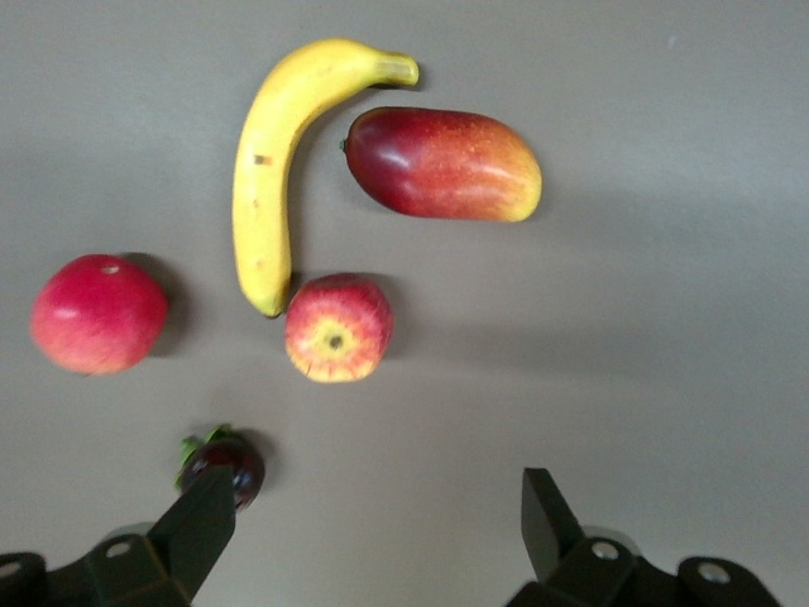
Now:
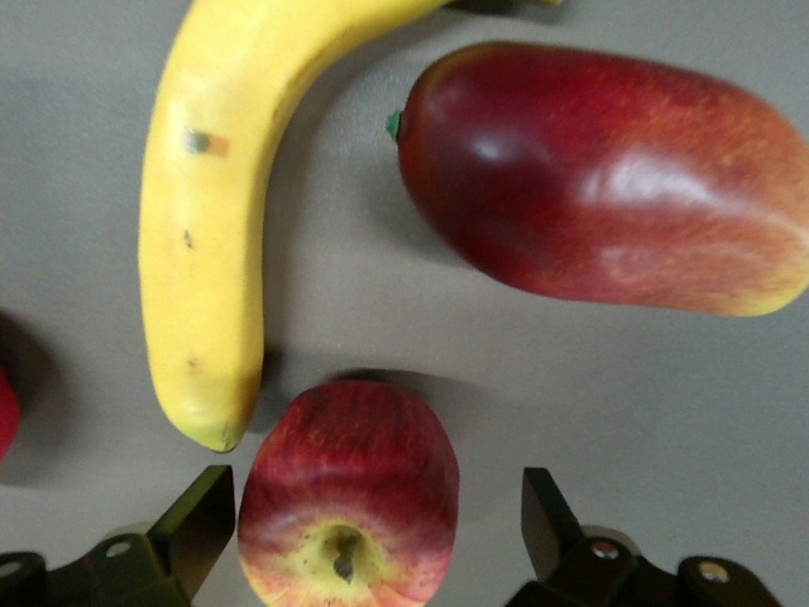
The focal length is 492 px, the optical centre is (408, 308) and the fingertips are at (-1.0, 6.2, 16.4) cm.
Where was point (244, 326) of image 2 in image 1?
[281, 245]
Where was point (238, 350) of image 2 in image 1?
[279, 256]
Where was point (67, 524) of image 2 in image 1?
[189, 377]
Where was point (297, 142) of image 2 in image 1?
[302, 157]
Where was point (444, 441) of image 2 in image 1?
[380, 294]
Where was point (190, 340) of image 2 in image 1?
[256, 252]
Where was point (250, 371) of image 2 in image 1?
[285, 269]
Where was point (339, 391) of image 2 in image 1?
[330, 276]
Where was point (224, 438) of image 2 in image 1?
[274, 306]
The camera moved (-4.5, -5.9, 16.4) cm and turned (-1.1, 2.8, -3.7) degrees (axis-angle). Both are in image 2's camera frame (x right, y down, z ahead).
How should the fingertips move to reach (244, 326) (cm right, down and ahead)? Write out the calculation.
In image 1: (281, 245)
Lens distortion: small
Corrected for the turn = (281, 245) rotated by (1.1, -2.8, 3.7) degrees = (259, 225)
Shift in y = 225 - 326 = -101 px
Pixels from centre = 225 - 308 = -83 px
Depth = (focal length × move down - pixels from centre × move ahead) / shift = (492 × (-5.9) - (-83) × 16.4) / (-101) = (-2902.8 - (-1361.2)) / (-101) = -1541.6 / (-101) = 15.3 cm
Right of the camera = (x - centre x) × depth / focal length = (244 - 408) × 15.3 / 492 = -5.1 cm
Down from the camera = (y - centre y) × depth / focal length = (326 - 308) × 15.3 / 492 = 0.6 cm
Offset = (right, down, depth) - fingertips = (-5.1, 0.6, 15.3) - (-1.0, 6.2, 16.4) = (-4.1, -5.6, -1.1) cm
Is that point where the fingertips would close? no
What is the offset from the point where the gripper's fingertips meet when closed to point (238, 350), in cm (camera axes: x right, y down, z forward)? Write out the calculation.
In image 1: (279, 256)
Lens distortion: small
Corrected for the turn = (279, 256) rotated by (1.1, -2.8, 3.7) degrees = (257, 236)
Shift in y = 236 - 350 = -114 px
Pixels from centre = 236 - 308 = -72 px
Depth = (focal length × move down - pixels from centre × move ahead) / shift = (492 × (-5.9) - (-72) × 16.4) / (-114) = (-2902.8 - (-1180.8)) / (-114) = -1722 / (-114) = 15.1 cm
Right of the camera = (x - centre x) × depth / focal length = (238 - 408) × 15.1 / 492 = -5.2 cm
Down from the camera = (y - centre y) × depth / focal length = (350 - 308) × 15.1 / 492 = 1.3 cm
Offset = (right, down, depth) - fingertips = (-5.2, 1.3, 15.1) - (-1.0, 6.2, 16.4) = (-4.2, -4.9, -1.3) cm
Is that point where the fingertips would close? no
